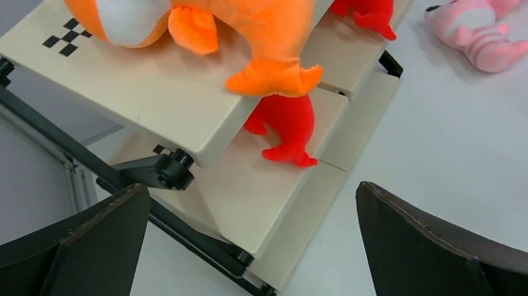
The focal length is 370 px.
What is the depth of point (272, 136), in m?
0.451
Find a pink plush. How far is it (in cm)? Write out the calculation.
Position in the image: (464, 24)
Opposite edges: (446, 5), (513, 65)
Size in the image = sqrt((513 - 446)**2 + (65 - 5)**2) = 90 px
Physical size ~ 16.6 cm
Distance = focal length * physical size / size in the image = 370 * 16.6 / 90 = 68.2 cm
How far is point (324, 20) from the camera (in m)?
0.534
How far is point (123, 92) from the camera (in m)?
0.260
